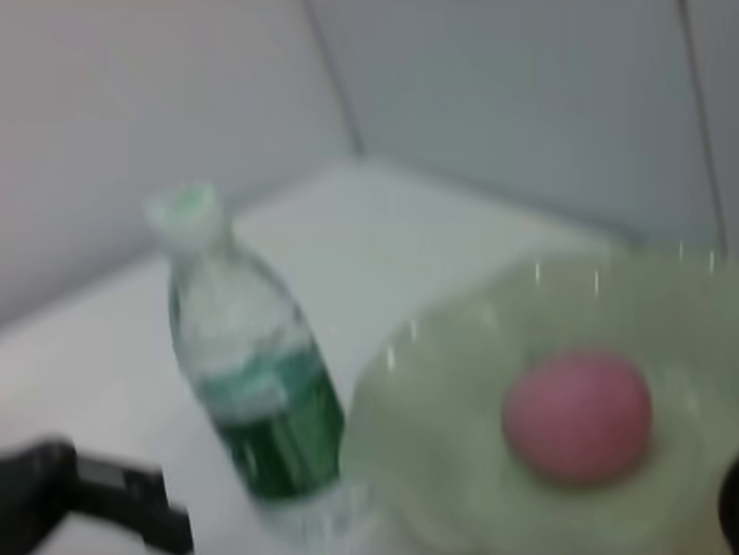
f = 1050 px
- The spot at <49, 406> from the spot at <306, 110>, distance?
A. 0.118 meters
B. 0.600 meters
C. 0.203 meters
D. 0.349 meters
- D
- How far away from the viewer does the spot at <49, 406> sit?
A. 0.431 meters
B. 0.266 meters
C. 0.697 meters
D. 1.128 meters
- C
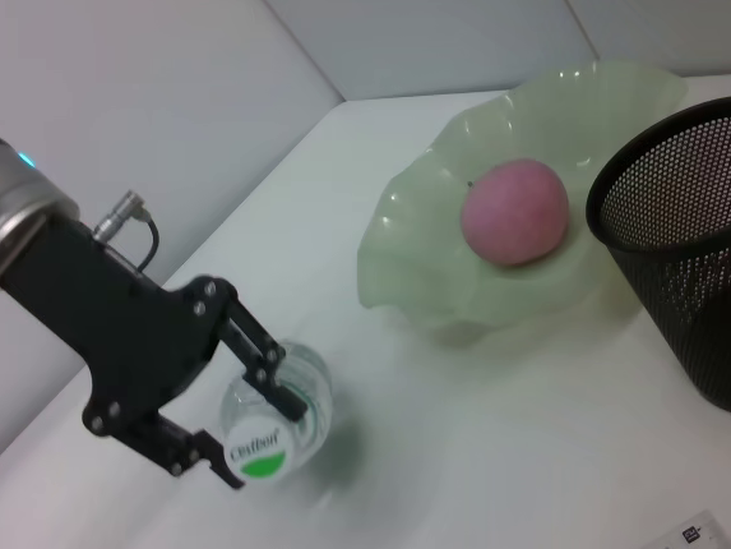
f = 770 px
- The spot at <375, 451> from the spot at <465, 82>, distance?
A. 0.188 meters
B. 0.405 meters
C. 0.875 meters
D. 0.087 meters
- B
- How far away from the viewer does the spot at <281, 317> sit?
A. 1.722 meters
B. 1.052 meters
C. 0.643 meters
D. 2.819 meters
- C
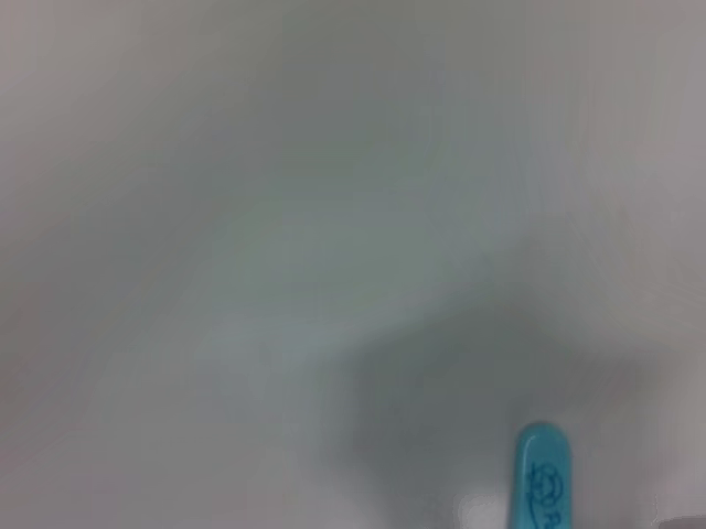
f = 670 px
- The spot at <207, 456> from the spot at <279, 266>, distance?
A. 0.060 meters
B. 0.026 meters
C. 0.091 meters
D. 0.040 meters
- A
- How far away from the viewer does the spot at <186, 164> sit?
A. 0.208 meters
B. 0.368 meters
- A
